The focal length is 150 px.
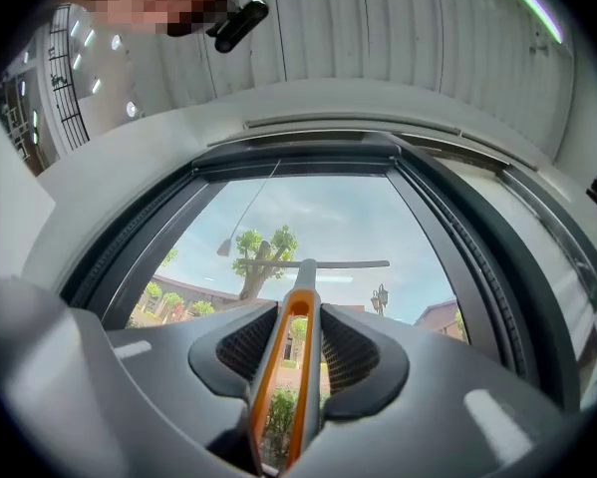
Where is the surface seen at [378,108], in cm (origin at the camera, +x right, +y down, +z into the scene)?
(60.3, -98.1, 82.1)

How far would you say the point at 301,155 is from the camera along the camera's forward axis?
1.563 feet

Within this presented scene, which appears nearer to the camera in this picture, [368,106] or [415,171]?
[415,171]

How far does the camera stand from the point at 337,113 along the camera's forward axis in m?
0.90

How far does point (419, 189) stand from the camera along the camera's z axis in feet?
1.01

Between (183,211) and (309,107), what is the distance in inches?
44.13

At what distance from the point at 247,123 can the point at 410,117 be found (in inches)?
51.44

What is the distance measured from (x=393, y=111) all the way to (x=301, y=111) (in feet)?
2.36

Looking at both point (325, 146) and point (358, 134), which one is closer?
point (325, 146)

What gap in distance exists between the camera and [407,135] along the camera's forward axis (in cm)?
49.6

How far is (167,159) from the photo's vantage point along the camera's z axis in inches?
17.76

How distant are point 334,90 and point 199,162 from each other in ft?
3.48

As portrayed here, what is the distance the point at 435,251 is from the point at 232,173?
68.4cm

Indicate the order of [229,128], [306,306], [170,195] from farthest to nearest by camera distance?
[229,128] > [170,195] > [306,306]

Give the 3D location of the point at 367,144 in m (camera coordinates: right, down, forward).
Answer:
(0.239, -0.328, 0.438)

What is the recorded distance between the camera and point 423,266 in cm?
24.3

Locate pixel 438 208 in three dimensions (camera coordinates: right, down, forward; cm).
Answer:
(29.7, -6.2, 24.6)

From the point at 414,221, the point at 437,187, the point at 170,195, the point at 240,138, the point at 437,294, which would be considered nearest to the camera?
the point at 437,294

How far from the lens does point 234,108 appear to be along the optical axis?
794 mm

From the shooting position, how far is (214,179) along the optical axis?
0.57m

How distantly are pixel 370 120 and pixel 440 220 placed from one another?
108.1 cm

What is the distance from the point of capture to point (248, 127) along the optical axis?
1.00 meters

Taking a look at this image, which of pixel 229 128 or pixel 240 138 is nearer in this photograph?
pixel 240 138
